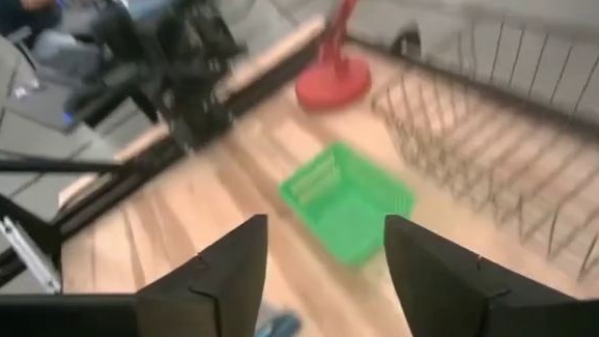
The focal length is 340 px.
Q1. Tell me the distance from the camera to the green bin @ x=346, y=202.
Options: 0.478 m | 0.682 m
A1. 0.478 m

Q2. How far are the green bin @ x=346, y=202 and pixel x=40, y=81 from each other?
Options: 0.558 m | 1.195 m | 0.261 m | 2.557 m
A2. 1.195 m

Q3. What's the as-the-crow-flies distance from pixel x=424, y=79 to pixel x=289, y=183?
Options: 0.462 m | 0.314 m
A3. 0.314 m

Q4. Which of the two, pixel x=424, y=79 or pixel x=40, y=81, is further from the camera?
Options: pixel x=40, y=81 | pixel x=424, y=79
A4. pixel x=40, y=81

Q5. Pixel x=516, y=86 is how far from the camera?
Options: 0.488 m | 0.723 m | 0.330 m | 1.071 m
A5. 0.488 m

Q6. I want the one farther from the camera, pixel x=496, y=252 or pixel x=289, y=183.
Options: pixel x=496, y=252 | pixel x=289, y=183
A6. pixel x=289, y=183

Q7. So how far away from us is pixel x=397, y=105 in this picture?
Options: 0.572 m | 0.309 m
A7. 0.572 m

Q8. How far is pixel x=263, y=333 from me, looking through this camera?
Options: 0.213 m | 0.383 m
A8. 0.383 m

